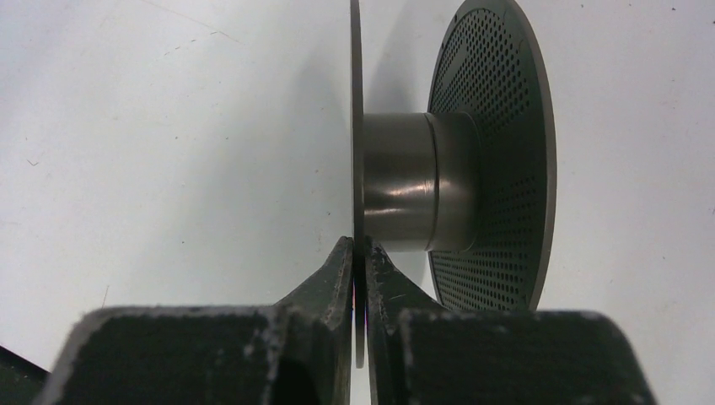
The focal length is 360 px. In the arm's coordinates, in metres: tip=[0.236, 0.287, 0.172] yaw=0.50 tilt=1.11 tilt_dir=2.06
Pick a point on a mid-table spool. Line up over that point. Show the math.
Mid-table spool: pixel (455, 178)
Where the gripper would land: (354, 266)
Offset right in the picture ≈ 0.050 m
Offset up in the picture ≈ 0.038 m
Picture right, in the arm's axes = (cos(yaw), sin(yaw)) = (cos(0.50), sin(0.50)) = (0.878, 0.479)
Picture up, in the arm's axes = (-sin(yaw), cos(yaw)) = (-0.479, 0.878)
Move = offset right · picture right + offset up · picture up = 0.050 · (0.878, 0.479) + 0.038 · (-0.479, 0.878) = (0.026, 0.057) m
Goal = tip + move = (0.236, 0.287) + (0.026, 0.057) = (0.262, 0.344) m
Length of the move = √(0.026² + 0.057²) = 0.063 m
Lined up before moving (within 0.02 m)? 0.063 ≥ 0.02, so no
